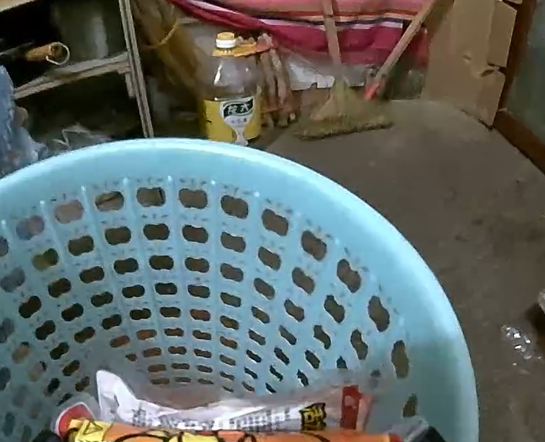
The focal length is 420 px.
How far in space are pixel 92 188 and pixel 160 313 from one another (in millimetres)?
106

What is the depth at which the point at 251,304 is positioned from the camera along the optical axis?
25.0 cm

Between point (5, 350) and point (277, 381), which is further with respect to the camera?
point (277, 381)

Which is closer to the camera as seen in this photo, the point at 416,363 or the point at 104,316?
the point at 416,363

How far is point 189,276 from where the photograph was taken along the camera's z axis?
252mm

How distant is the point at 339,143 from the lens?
119.3 cm

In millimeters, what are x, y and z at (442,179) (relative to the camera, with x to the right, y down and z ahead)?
(474, -132, 1108)

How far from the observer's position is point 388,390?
0.158 metres

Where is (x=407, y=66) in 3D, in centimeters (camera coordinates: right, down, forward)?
(48.1, -56.8, 137.4)

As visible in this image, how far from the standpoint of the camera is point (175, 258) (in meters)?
0.243

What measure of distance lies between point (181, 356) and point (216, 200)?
0.144 metres

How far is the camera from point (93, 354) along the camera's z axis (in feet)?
0.870

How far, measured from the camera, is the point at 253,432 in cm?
9.6

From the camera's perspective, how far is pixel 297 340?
235 mm

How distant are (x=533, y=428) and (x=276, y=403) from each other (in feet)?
2.404

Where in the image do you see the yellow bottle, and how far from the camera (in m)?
(230, 99), 1.004 m

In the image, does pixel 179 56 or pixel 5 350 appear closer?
pixel 5 350

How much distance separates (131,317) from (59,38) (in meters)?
0.747
